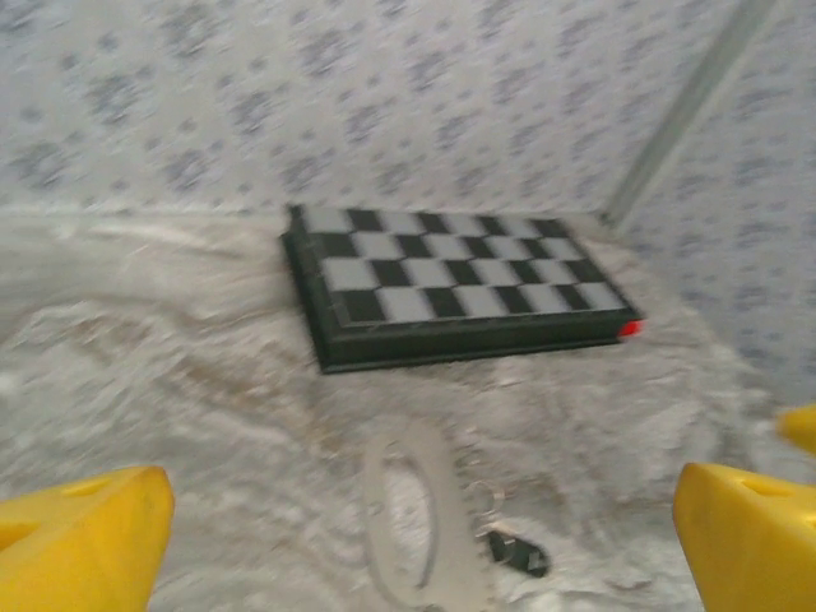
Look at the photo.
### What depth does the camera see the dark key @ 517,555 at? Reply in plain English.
Roughly 34.4 cm from the viewpoint.

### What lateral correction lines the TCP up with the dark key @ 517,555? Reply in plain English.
About 6.8 cm to the right.

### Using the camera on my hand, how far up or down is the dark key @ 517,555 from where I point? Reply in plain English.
Nudge it 23.2 cm down.

